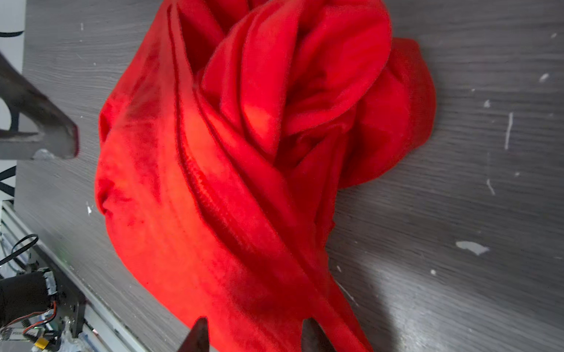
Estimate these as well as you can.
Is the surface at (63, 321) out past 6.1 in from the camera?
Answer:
Yes.
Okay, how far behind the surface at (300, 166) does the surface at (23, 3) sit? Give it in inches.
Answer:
14.3 in.
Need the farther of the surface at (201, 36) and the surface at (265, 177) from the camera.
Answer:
The surface at (201, 36).
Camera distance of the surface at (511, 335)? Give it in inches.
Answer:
5.1 in.
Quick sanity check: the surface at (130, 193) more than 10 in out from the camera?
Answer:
No.
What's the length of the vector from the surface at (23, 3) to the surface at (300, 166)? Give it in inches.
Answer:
29.1 in.
